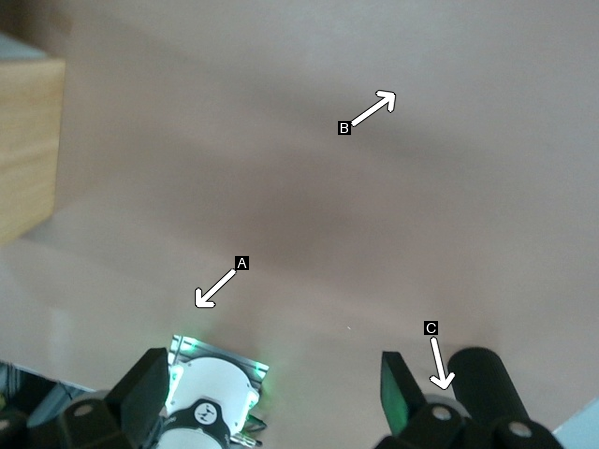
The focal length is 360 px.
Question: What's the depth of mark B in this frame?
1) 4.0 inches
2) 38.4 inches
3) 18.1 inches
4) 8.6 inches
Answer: 3) 18.1 inches

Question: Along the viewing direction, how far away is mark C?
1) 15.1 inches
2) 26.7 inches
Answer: 2) 26.7 inches

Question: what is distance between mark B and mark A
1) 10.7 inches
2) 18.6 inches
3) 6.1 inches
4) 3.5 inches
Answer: 2) 18.6 inches

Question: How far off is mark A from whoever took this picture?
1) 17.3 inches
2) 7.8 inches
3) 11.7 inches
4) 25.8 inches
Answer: 4) 25.8 inches

